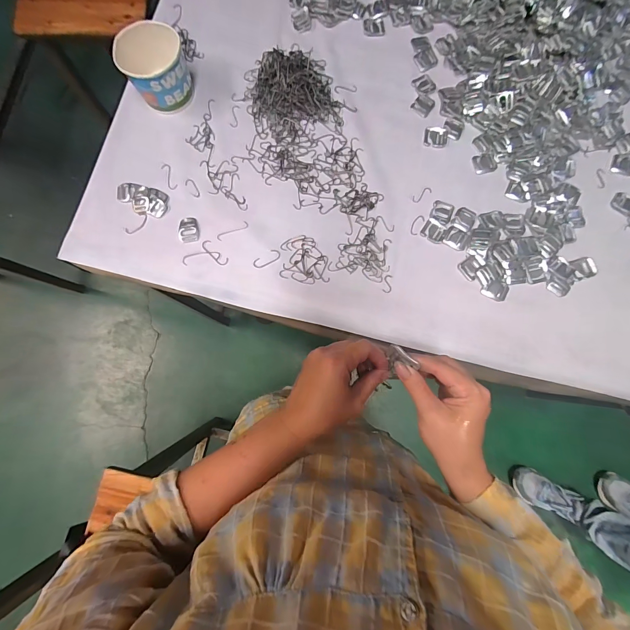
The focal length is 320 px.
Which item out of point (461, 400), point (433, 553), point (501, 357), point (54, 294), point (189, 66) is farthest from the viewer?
point (54, 294)

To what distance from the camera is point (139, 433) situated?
47.88 inches

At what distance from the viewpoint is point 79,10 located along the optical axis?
29.60 inches

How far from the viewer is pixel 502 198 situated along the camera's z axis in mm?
494

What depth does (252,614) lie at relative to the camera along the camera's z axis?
6.90 inches

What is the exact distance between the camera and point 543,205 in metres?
0.482

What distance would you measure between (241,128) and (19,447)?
59.69 inches

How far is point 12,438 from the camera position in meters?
1.271

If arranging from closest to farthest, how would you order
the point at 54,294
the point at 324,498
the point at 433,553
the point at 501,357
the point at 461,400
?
the point at 433,553 → the point at 324,498 → the point at 461,400 → the point at 501,357 → the point at 54,294

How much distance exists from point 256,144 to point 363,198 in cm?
18.8

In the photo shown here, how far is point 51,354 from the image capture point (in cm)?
125.6

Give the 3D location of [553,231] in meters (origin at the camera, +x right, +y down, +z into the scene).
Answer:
(0.348, -0.122, 0.474)

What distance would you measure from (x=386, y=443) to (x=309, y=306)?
0.209 metres

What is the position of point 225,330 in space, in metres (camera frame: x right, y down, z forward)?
(-0.347, 0.059, 1.255)

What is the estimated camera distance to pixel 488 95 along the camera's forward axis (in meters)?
0.497

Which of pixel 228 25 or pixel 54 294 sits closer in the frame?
pixel 228 25

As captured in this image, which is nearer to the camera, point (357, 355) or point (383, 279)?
point (357, 355)

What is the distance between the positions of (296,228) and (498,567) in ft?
1.406

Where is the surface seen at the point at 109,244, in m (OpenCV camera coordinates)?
(-0.307, -0.104, 0.485)

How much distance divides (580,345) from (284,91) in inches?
22.50

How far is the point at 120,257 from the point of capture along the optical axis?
48.0cm

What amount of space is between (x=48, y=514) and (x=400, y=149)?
1.675 metres

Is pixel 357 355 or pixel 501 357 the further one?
pixel 501 357
